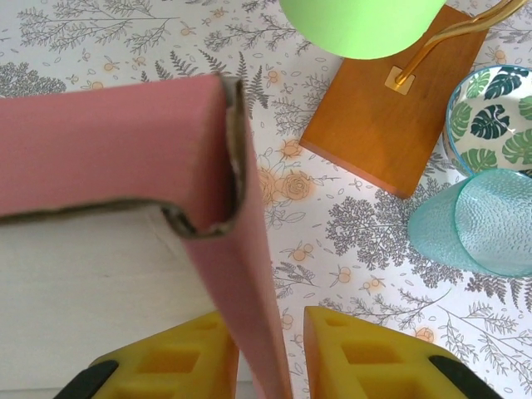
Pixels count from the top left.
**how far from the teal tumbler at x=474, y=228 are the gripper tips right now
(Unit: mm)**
281

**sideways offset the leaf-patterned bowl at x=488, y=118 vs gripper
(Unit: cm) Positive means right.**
+22.7

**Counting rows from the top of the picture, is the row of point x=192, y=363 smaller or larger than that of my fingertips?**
larger

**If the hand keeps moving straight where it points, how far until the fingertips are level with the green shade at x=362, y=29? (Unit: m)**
0.093

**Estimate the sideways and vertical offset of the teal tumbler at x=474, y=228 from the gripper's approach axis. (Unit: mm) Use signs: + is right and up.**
[+192, -79]

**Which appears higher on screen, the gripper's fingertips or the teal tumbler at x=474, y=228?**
the teal tumbler at x=474, y=228

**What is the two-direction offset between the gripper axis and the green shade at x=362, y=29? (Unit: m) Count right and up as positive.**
[+0.042, +0.080]

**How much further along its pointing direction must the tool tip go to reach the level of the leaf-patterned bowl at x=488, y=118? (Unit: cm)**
26.3

